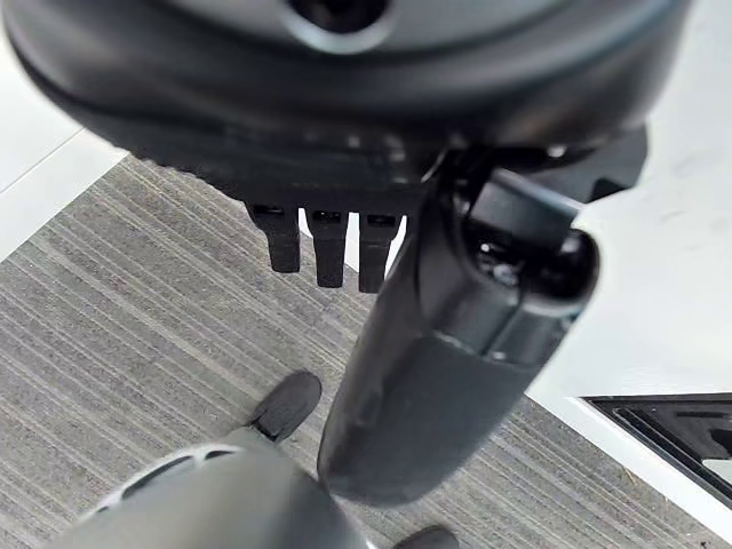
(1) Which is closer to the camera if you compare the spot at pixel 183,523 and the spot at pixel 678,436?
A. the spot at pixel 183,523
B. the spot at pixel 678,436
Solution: A
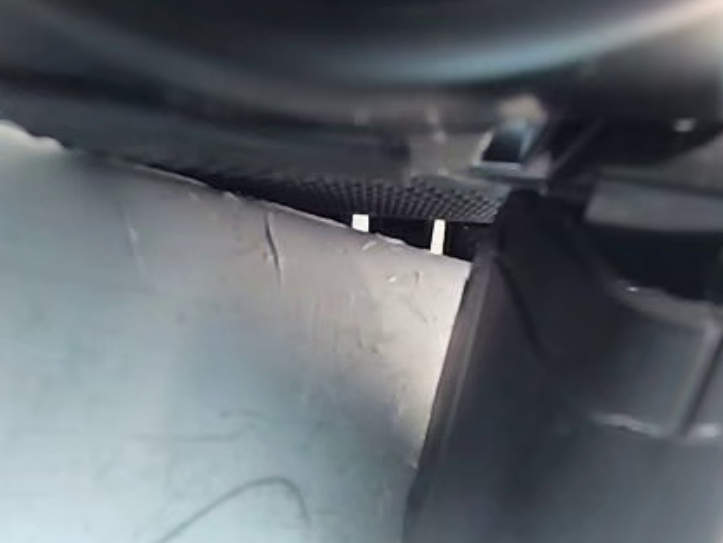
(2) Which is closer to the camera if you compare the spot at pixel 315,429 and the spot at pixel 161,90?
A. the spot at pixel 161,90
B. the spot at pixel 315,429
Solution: A
